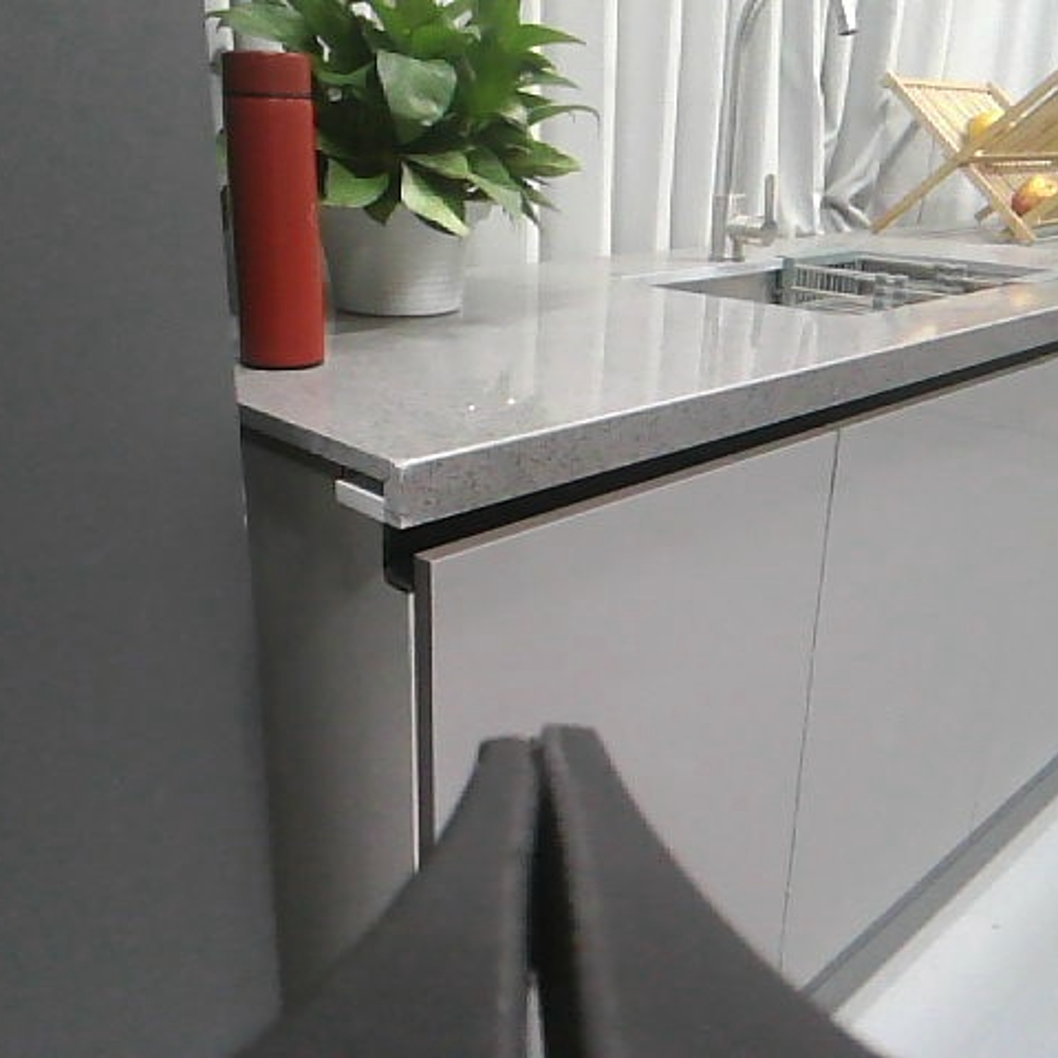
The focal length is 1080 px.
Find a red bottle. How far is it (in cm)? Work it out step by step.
Location: (276, 210)
Opposite edges: (264, 50), (286, 369)
Span in pixels = √((286 - 264)² + (369 - 50)²) = 320 px
Real span ≈ 24.5 cm
Depth = focal length · real span / span in pixels = 1080 · 24.5 / 320 = 82.7 cm
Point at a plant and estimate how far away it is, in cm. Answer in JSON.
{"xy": [413, 113], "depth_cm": 100.7}
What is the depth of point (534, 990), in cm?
9.5
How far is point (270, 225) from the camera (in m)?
0.862
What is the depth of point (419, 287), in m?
1.164
